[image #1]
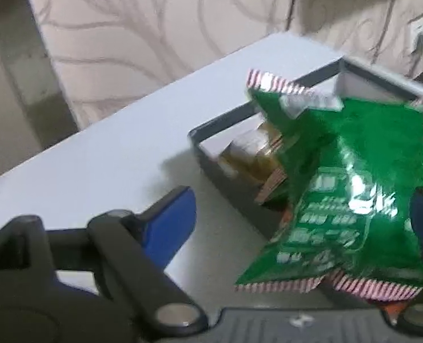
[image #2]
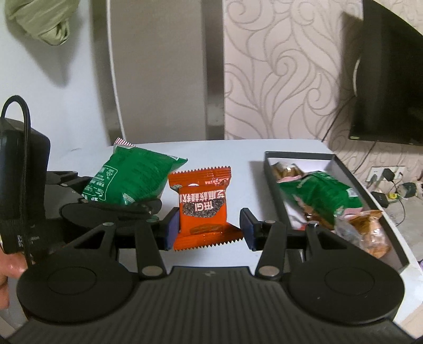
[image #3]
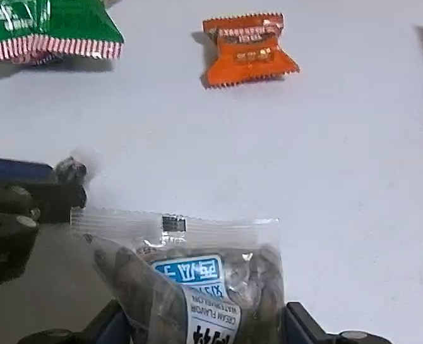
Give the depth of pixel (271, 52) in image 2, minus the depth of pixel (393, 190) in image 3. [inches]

11.3 inches

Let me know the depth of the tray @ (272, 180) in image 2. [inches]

13.0 inches

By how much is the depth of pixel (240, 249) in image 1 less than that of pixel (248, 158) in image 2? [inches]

6.3 inches

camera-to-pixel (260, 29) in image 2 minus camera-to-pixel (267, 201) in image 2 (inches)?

5.8 inches

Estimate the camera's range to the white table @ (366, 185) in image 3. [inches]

9.1 inches

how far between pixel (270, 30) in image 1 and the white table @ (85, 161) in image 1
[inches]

16.5 inches

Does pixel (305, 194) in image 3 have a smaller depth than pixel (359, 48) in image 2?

Yes

